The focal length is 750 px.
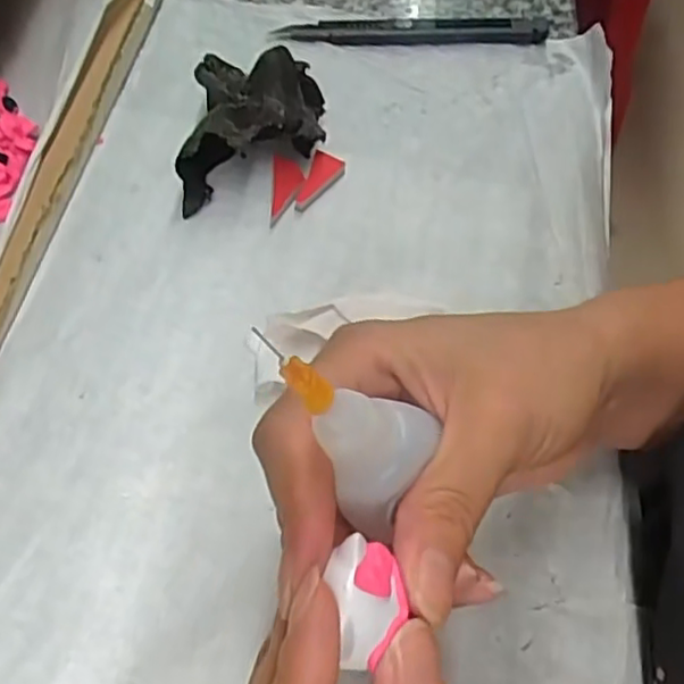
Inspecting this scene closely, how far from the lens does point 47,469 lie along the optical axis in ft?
0.857

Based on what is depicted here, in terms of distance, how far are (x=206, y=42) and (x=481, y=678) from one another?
33.5cm

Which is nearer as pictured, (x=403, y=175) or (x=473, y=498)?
(x=473, y=498)

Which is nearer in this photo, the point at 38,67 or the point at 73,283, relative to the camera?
the point at 73,283

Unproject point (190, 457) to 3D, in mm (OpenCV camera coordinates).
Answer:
(-54, 41, 266)

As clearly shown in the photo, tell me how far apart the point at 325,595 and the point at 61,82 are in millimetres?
291

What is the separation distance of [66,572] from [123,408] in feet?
0.204

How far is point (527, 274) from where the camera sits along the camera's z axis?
1.044 ft

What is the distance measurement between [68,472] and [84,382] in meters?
0.037

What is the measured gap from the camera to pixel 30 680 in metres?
0.223

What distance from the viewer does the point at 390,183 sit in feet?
1.144

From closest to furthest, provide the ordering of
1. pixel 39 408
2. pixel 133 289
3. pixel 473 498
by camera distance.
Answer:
pixel 473 498 → pixel 39 408 → pixel 133 289

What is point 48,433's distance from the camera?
0.270 metres

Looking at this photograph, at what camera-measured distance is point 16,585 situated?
0.779ft

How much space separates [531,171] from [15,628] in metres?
0.284

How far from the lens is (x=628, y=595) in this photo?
247mm

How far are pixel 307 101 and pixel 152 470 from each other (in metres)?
0.184

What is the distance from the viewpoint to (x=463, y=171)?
35.6 centimetres

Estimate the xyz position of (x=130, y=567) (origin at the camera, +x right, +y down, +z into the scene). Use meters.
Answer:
(-0.069, 0.074, 0.243)

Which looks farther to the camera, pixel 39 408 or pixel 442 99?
pixel 442 99

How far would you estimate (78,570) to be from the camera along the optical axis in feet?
0.791

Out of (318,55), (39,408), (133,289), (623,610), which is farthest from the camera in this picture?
(318,55)

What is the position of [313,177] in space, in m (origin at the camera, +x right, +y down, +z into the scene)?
(-0.013, -0.075, 0.343)
